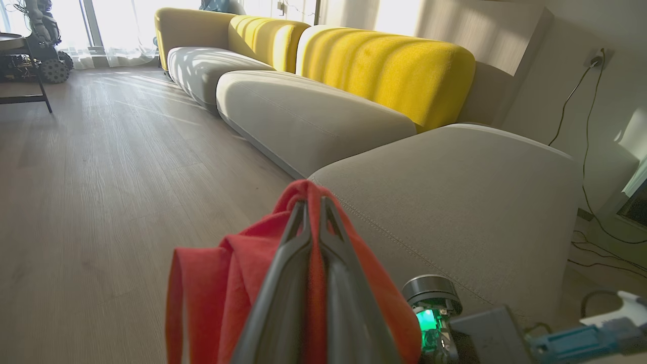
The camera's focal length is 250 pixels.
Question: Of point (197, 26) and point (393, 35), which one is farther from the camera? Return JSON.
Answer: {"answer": "point (197, 26)"}

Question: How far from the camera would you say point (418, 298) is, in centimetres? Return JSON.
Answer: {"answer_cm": 20}

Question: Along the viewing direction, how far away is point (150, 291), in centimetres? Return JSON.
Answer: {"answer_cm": 65}

